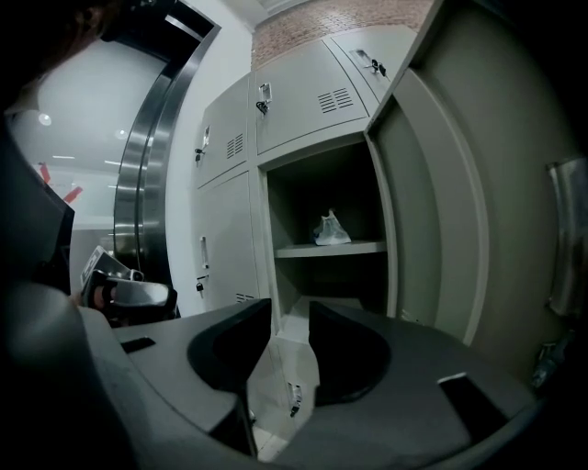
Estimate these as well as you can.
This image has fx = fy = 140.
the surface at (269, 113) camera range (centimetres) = 30
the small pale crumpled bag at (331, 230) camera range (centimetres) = 35
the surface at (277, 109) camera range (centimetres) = 29
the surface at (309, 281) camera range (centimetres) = 63
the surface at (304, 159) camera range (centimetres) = 30
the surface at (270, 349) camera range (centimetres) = 32
